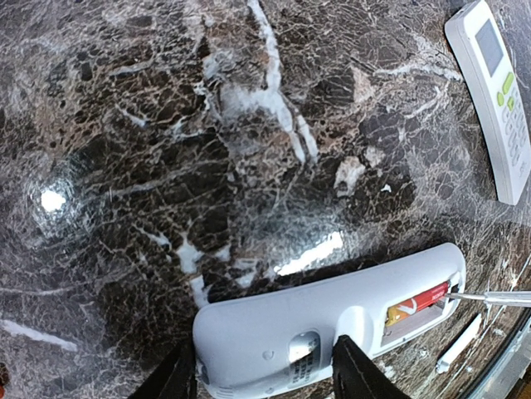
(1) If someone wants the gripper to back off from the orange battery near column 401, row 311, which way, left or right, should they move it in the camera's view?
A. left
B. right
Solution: A
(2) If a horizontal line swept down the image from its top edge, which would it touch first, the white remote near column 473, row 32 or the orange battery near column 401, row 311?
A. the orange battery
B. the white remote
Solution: B
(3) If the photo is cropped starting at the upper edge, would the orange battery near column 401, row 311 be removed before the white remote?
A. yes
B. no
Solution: B
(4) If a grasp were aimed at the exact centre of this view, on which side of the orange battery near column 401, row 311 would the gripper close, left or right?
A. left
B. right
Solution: A
